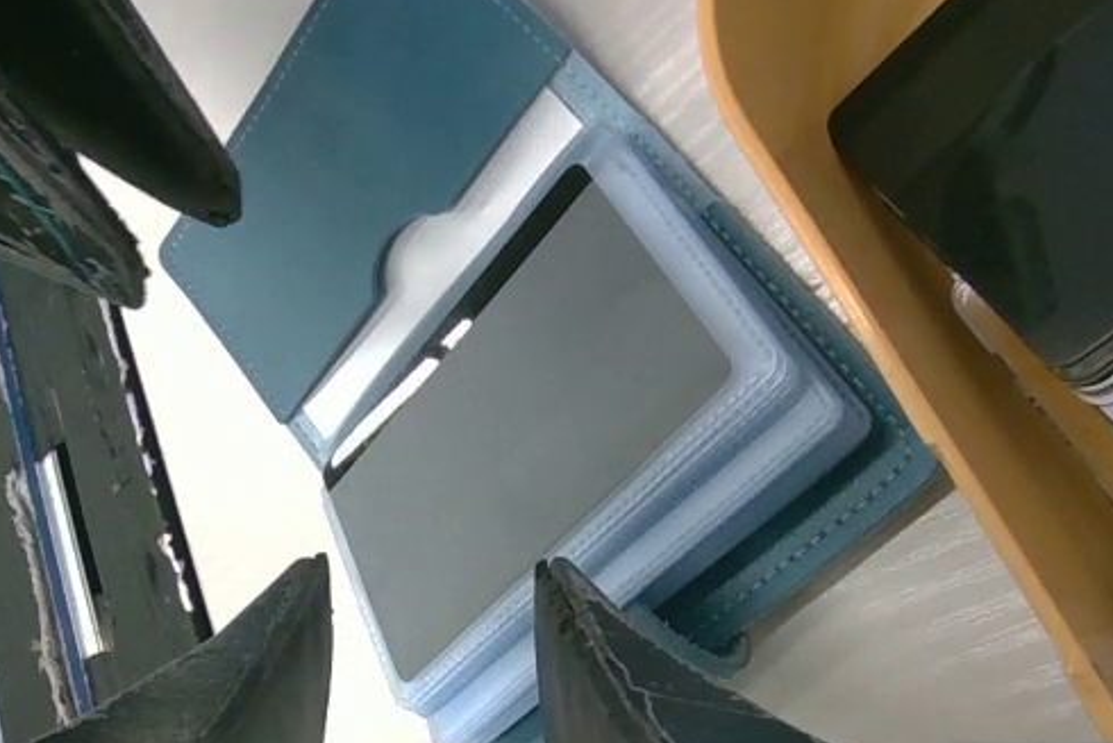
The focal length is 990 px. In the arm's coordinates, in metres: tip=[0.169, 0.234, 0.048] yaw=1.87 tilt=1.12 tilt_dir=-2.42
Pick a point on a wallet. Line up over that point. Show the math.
Wallet: at (448, 160)
Going straight down, the gripper lands at: (528, 570)
Offset right in the image ≈ -0.025 m
Offset up in the image ≈ 0.082 m
Image right, in the arm's axes = (cos(yaw), sin(yaw)) = (cos(1.87), sin(1.87)) = (-0.295, 0.956)
Image up, in the arm's axes = (-sin(yaw), cos(yaw)) = (-0.956, -0.295)
Move = offset right · image right + offset up · image up = -0.025 · (-0.295, 0.956) + 0.082 · (-0.956, -0.295) = (-0.071, -0.048) m
New position = tip + move = (0.169, 0.234) + (-0.071, -0.048) = (0.098, 0.186) m
Distance to move = √((-0.071)² + (-0.048)²) = 0.086 m
Lined up to begin with (within 0.02 m)? 0.086 ≥ 0.02, so no
